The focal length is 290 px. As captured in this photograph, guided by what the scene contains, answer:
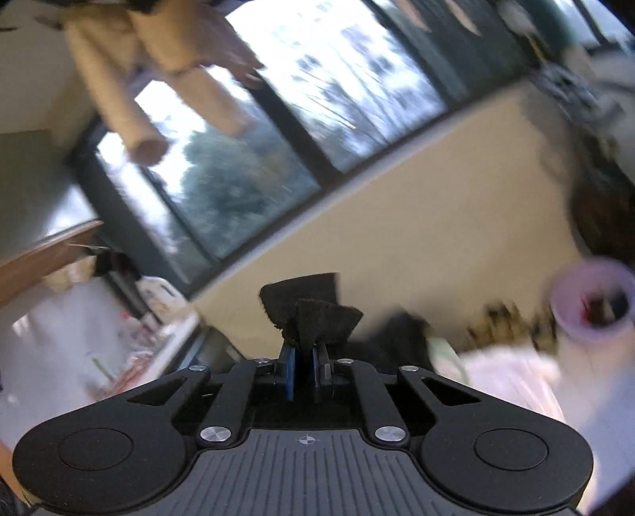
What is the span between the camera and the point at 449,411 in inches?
2.41

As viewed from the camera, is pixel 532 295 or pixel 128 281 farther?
pixel 128 281

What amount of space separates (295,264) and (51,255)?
4.117 feet

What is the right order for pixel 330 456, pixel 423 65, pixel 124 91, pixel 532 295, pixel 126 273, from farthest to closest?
pixel 126 273, pixel 532 295, pixel 423 65, pixel 124 91, pixel 330 456

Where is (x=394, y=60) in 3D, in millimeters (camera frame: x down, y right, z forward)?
(-973, 417, 1035)

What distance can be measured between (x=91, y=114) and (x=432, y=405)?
203.0 centimetres

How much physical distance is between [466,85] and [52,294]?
7.713 feet

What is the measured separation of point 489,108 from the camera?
939mm

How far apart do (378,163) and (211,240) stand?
90.7 cm

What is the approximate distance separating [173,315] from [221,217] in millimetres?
617

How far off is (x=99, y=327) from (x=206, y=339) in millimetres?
678

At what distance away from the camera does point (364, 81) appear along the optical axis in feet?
3.611

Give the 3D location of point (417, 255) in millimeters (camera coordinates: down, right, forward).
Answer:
(-97, 504, 1232)

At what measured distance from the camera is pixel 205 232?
1492 mm

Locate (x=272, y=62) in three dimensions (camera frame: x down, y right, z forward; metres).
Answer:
(-0.995, -0.136, 1.115)

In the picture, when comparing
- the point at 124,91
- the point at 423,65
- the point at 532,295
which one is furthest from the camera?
the point at 532,295

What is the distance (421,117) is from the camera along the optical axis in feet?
3.685

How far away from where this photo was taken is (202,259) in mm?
1568

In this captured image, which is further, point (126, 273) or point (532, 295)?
point (126, 273)

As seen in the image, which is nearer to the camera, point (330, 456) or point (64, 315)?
point (330, 456)

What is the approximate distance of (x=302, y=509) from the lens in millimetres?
37

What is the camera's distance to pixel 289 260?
1.311 metres

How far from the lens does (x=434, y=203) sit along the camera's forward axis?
3.743 ft
